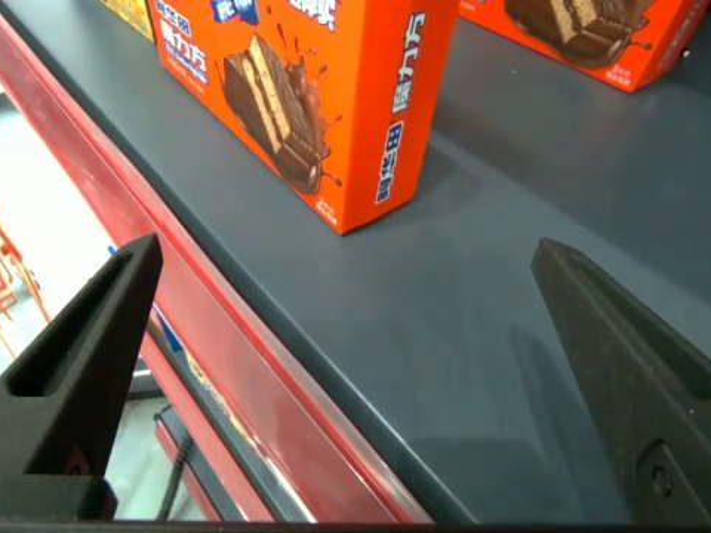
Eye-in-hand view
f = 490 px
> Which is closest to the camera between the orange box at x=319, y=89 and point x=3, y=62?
orange box at x=319, y=89
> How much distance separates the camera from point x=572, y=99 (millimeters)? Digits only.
304
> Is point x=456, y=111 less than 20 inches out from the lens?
yes
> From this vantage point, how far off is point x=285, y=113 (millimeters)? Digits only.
206
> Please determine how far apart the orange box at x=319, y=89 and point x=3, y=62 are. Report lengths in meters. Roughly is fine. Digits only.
0.27
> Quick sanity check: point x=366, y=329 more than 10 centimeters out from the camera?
yes
